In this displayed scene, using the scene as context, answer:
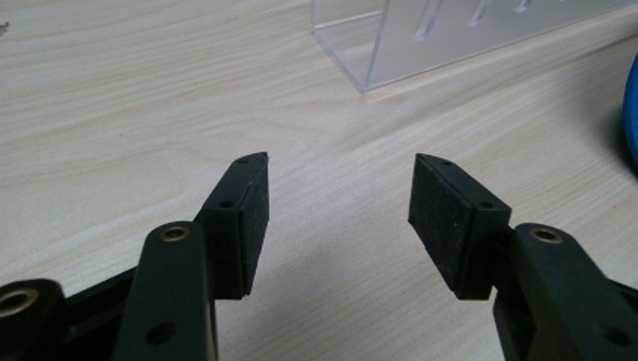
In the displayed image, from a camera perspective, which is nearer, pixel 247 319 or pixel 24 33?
pixel 247 319

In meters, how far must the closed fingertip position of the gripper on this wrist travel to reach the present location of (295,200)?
0.040

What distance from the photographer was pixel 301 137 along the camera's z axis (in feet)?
0.542

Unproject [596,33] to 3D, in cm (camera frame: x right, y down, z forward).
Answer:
(20.8, -11.0, 24.3)

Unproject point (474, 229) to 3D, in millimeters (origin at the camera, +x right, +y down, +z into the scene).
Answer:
(35, 11, 73)

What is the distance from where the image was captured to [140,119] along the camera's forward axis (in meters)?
0.163

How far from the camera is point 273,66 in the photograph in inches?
7.58

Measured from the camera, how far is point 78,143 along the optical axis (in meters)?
0.152

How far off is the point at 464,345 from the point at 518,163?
99mm

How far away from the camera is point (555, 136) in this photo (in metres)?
0.182

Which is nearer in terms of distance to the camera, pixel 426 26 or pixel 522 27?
pixel 426 26

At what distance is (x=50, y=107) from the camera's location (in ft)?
0.533

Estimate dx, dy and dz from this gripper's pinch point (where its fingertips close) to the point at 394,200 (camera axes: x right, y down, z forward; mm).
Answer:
(25, 7, 38)

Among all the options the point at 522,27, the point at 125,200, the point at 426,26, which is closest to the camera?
the point at 125,200

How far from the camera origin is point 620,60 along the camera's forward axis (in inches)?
8.92

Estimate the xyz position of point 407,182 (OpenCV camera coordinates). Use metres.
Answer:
(0.042, 0.001, 0.156)

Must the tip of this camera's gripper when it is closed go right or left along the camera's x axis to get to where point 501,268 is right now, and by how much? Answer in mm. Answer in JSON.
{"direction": "right", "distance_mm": 32}

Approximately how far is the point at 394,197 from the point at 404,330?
57 millimetres

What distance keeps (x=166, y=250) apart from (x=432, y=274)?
106mm

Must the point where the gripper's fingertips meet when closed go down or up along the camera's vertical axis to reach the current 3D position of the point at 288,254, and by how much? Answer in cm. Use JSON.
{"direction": "down", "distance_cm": 2.8}

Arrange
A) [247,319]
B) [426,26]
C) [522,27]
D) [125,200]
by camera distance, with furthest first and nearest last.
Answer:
[522,27]
[426,26]
[125,200]
[247,319]

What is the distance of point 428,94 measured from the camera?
0.628 ft

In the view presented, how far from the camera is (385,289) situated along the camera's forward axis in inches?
5.03

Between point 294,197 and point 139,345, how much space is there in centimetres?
10.4

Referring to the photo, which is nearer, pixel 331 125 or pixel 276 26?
pixel 331 125

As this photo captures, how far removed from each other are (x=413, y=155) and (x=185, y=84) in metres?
0.128

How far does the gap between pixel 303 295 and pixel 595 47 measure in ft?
0.887
